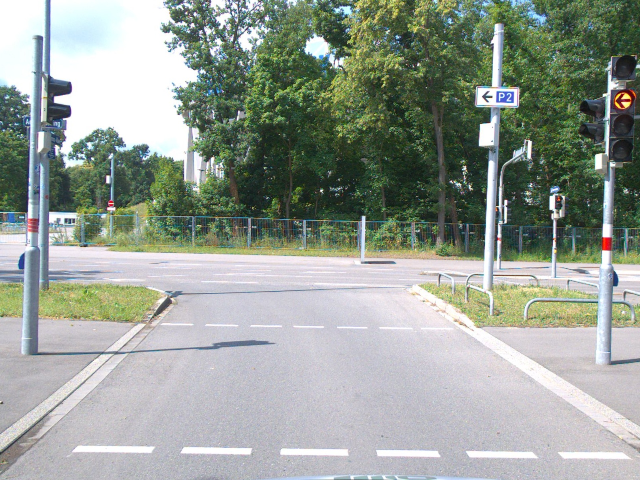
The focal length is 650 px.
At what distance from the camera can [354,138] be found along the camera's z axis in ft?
145

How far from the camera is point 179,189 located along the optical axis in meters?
42.9

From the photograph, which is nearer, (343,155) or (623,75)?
(623,75)

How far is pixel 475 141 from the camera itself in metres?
43.2

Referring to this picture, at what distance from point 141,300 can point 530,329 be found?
275 inches

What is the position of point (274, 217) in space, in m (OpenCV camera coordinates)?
(-3.51, -1.66, 50.10)

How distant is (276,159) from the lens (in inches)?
1771

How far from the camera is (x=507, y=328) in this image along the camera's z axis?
10.2 meters

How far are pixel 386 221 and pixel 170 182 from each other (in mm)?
14450

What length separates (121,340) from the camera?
8.75 m

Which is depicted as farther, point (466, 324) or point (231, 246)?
point (231, 246)

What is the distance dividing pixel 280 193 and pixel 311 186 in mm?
2248

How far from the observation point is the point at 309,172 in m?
47.2

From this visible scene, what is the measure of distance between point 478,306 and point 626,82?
555cm

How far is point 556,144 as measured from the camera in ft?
144

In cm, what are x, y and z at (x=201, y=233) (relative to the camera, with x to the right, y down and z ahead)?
(-779, -43, 4296)

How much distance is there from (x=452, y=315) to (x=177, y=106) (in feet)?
116

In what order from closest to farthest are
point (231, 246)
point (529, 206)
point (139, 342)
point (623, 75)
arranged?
point (623, 75), point (139, 342), point (231, 246), point (529, 206)

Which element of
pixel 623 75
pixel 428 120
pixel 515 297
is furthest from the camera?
pixel 428 120

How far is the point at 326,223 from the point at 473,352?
1386 inches

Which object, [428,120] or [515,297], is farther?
[428,120]

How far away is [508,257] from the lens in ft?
126

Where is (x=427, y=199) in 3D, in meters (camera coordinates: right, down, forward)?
(7.21, -2.56, 42.79)
